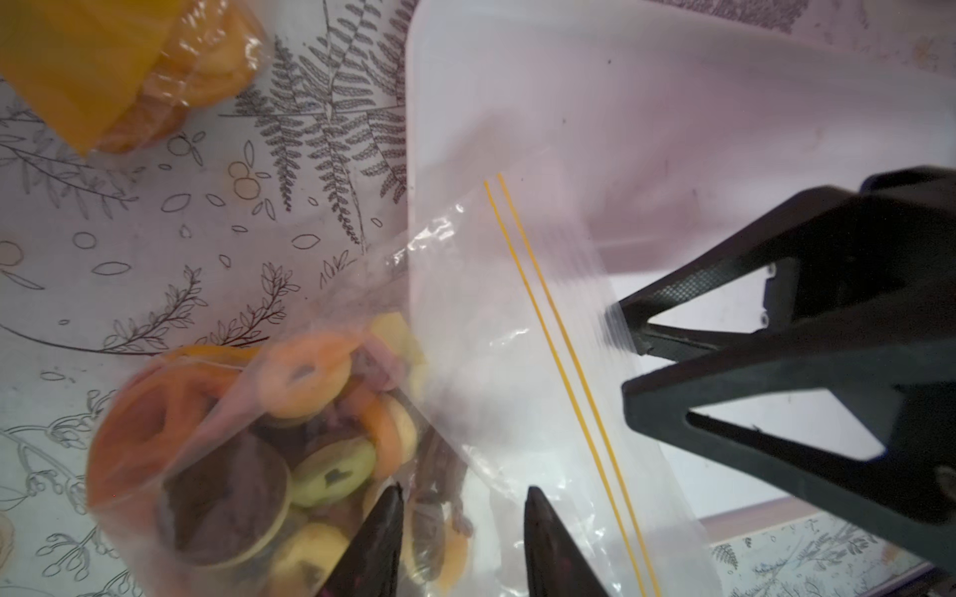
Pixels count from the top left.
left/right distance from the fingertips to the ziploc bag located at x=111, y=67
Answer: left: 9.9 cm
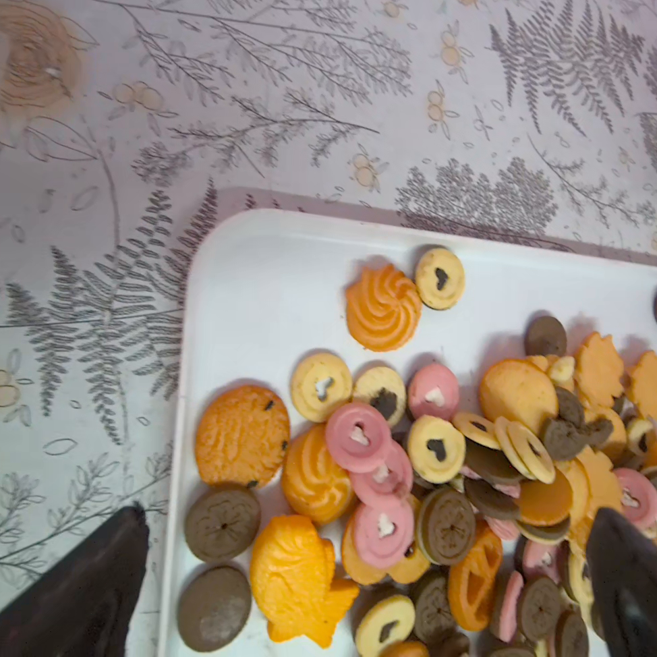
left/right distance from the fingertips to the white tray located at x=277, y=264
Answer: left: 4.5 cm
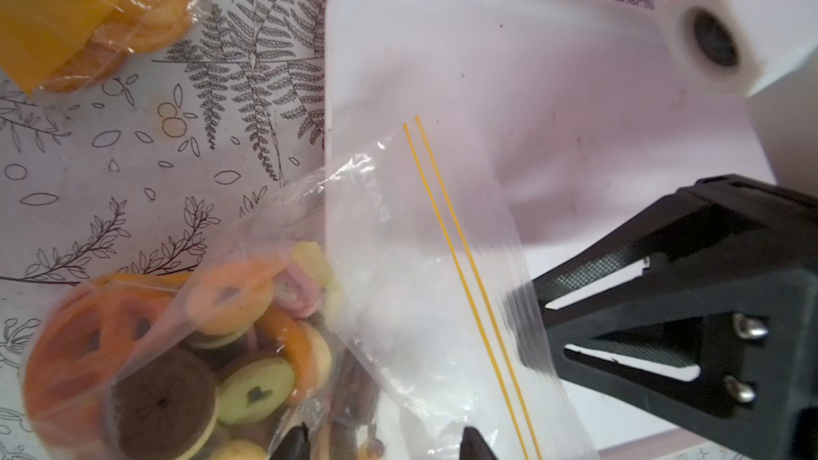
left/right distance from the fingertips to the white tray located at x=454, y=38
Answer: right: 3.4 cm
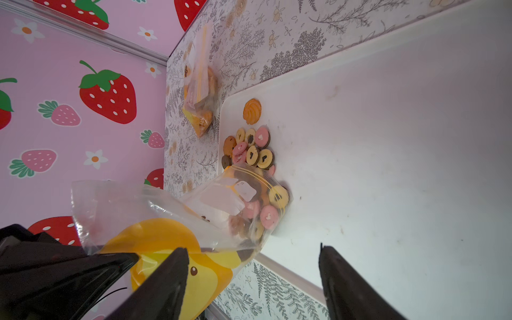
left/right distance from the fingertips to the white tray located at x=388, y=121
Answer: right: 13.3 cm
